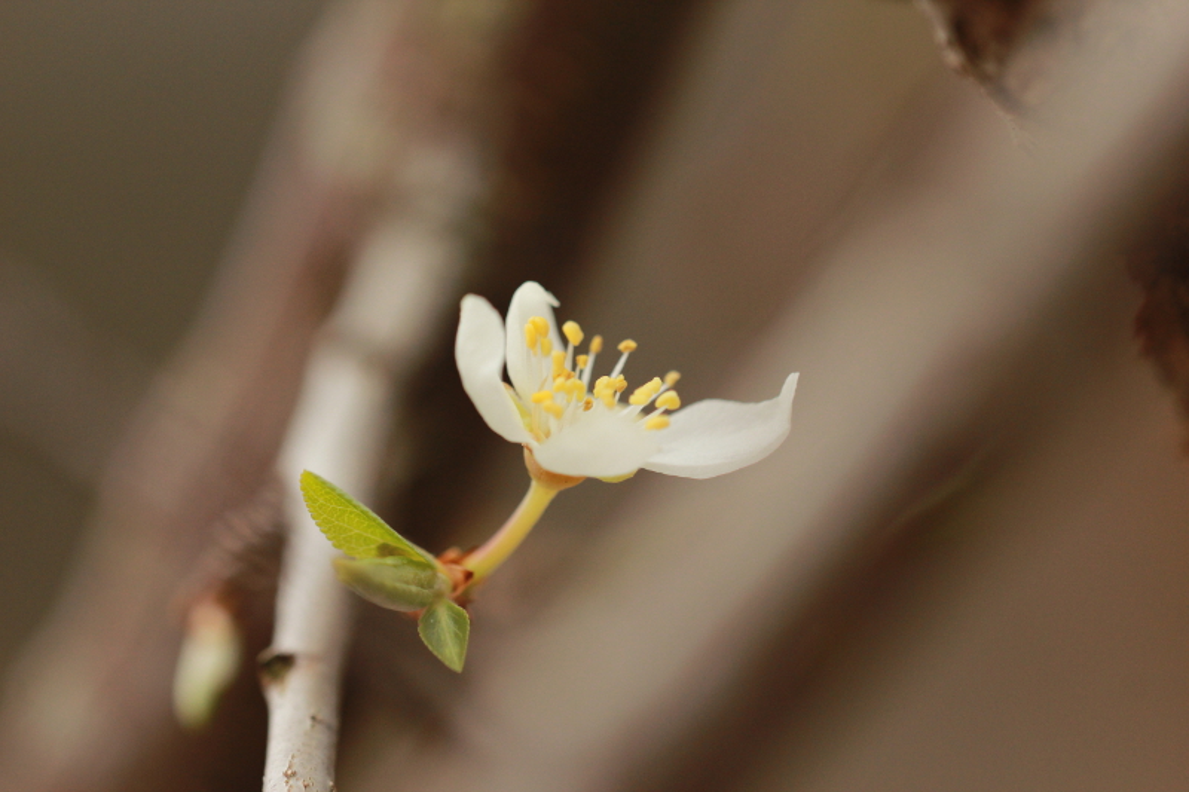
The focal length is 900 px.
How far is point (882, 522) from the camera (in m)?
0.064
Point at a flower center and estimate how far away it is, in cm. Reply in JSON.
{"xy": [577, 388], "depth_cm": 5.7}
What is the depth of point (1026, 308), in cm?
5.5
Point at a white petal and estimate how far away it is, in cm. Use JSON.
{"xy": [723, 436], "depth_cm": 5.3}
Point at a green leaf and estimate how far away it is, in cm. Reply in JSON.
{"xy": [354, 523], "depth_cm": 4.8}
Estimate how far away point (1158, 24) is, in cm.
4.9
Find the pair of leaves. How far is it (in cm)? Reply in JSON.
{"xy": [388, 568], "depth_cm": 4.7}
